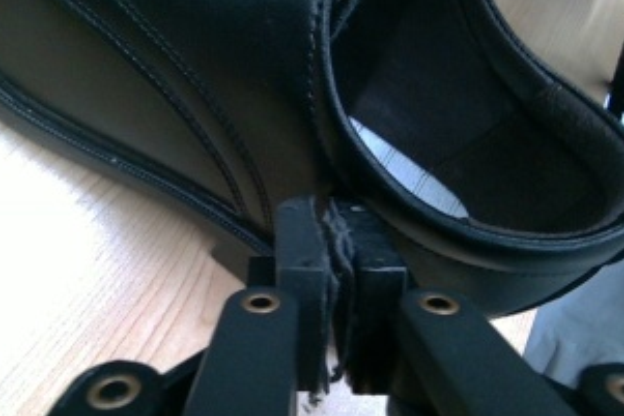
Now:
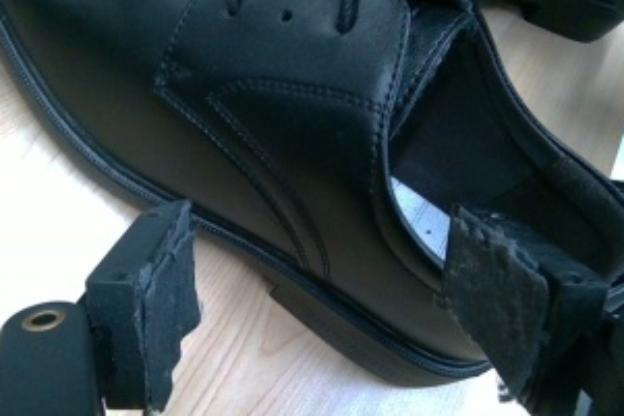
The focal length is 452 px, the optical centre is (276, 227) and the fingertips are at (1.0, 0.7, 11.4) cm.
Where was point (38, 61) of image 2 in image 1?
out of view
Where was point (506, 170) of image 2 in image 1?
[484, 107]
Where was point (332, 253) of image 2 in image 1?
[272, 190]
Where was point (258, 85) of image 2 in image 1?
out of view
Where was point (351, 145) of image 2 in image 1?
[284, 36]
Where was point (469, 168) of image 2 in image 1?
[441, 104]
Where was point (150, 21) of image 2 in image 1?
out of view
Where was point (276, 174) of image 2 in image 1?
[197, 86]
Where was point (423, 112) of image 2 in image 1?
[387, 38]
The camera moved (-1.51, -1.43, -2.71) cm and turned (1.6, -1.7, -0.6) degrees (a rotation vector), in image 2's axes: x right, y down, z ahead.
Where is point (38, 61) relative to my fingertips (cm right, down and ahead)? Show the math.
In image 1: out of view, so can't triangulate
Estimated depth ≈ 16.8 cm
Right of the camera = (x - centre x) × depth / focal length = (38 - 276) × 16.8 / 452 = -8.8 cm
Down from the camera = (y - centre y) × depth / focal length = (61 - 227) × 16.8 / 452 = -6.2 cm
Offset = (right, down, depth) - fingertips = (-8.8, -6.2, 16.8) - (1.0, 0.7, 11.4) = (-9.8, -6.9, 5.4) cm
Is that point where the fingertips would close? no
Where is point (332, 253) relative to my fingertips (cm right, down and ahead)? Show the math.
In image 1: (272, 190)
Lens distortion: small
Corrected for the turn = (272, 190) rotated by (-1.6, 1.7, 0.6) degrees = (286, 203)
Shift in y = 203 - 253 = -50 px
Pixels from centre = 203 - 227 = -24 px
Depth = (focal length × move down - pixels from centre × move ahead) / shift = (452 × (-1.43) - (-24) × (-2.71)) / (-50) = (-646.36 - 65.04) / (-50) = -711.4 / (-50) = 14.2 cm
Right of the camera = (x - centre x) × depth / focal length = (332 - 276) × 14.2 / 452 = 1.8 cm
Down from the camera = (y - centre y) × depth / focal length = (253 - 227) × 14.2 / 452 = 0.8 cm
Offset = (right, down, depth) - fingertips = (1.8, 0.8, 14.2) - (1.0, 0.7, 11.4) = (0.8, 0.1, 2.8) cm
Is that point where the fingertips would close? no
